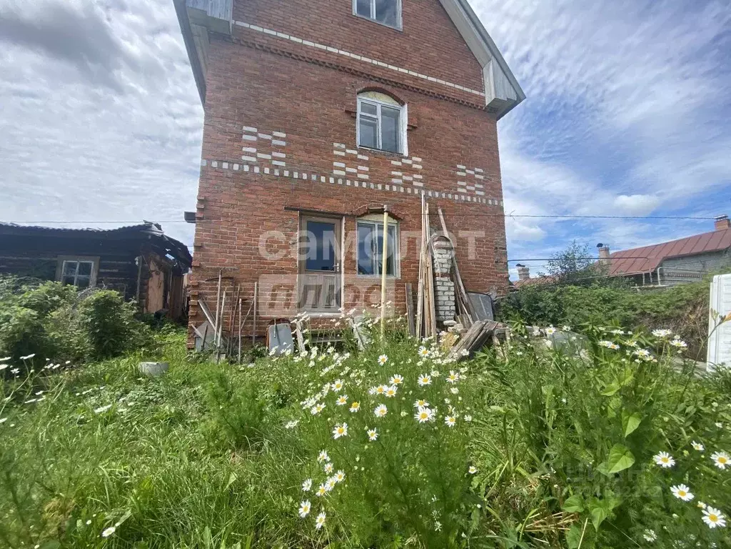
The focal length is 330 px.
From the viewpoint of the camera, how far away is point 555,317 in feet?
21.9

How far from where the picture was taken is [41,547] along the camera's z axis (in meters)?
1.12

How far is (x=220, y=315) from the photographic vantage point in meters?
5.59

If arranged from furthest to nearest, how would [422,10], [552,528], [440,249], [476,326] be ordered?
[422,10]
[440,249]
[476,326]
[552,528]

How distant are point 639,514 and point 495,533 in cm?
56

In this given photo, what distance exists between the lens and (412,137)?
7.59 meters

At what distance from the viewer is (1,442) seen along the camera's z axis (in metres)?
1.19

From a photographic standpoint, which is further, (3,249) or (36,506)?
(3,249)

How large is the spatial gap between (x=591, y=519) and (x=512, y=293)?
6.92m

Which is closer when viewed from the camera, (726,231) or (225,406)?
(225,406)

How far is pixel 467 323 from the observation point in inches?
243

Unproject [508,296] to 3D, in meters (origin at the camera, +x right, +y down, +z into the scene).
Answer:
(3.23, 0.49, 7.39)

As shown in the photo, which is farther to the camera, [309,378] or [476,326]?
[476,326]

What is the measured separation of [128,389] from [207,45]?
6495 mm

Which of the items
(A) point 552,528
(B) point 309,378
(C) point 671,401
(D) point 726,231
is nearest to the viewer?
(A) point 552,528

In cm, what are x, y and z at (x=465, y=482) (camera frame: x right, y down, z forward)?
(38, 79, 124)

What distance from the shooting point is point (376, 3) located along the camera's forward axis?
25.9 feet

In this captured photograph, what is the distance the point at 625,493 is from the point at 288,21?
28.2ft

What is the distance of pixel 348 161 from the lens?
6.91 meters

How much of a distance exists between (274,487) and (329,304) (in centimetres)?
485

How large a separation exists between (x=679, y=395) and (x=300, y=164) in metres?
6.33

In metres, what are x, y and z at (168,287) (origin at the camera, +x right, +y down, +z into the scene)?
(-7.13, 0.45, 11.84)

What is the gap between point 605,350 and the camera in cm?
152
